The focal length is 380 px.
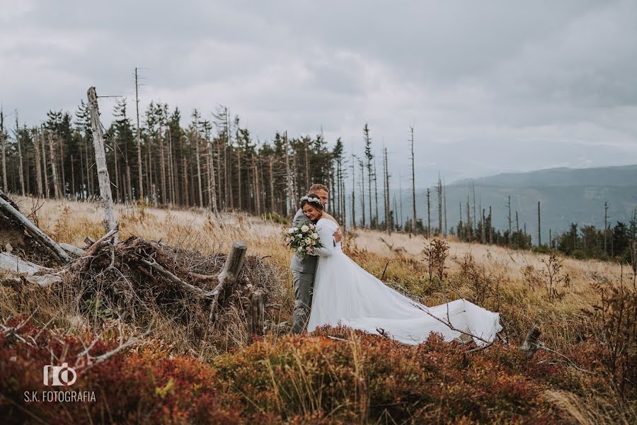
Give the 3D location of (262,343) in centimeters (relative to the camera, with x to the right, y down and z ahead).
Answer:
(-51, 118, 345)

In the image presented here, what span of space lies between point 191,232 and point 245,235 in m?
2.06

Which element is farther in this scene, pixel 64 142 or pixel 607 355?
pixel 64 142

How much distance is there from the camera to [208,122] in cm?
4722

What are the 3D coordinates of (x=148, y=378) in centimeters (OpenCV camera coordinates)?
(-111, 109, 251)

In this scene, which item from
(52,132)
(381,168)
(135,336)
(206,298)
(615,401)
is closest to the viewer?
(615,401)

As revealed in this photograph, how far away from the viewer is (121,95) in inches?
276

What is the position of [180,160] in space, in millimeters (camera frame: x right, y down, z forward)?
(-18608, -7032, 51812)

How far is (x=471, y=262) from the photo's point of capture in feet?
36.0

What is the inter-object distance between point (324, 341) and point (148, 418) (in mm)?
1716

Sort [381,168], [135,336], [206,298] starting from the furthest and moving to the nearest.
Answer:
[381,168]
[206,298]
[135,336]

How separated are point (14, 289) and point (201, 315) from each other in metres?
2.20

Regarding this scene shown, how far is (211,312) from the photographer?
5055mm

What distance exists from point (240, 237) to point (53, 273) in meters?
6.31

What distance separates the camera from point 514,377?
3.49 metres

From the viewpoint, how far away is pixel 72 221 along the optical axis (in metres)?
11.2

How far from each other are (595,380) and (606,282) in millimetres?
9764

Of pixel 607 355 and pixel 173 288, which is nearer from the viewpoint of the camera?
pixel 607 355

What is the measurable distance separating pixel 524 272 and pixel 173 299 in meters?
10.1

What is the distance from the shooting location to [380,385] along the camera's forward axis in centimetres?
297

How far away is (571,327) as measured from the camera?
269 inches

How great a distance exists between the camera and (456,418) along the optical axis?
268 centimetres

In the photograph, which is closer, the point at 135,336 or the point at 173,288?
the point at 135,336
